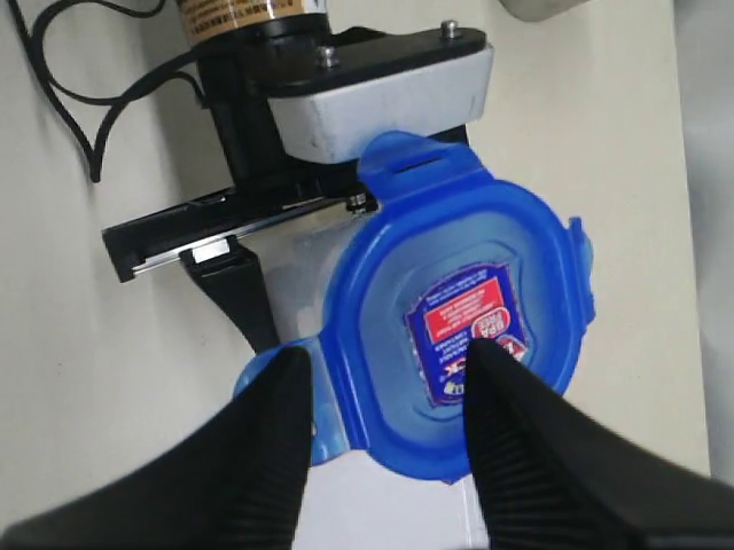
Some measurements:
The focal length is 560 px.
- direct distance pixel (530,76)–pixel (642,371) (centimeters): 27
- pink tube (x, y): not in frame
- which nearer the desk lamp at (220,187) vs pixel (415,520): no desk lamp in this image
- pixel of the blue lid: (401,264)
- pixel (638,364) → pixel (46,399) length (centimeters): 44
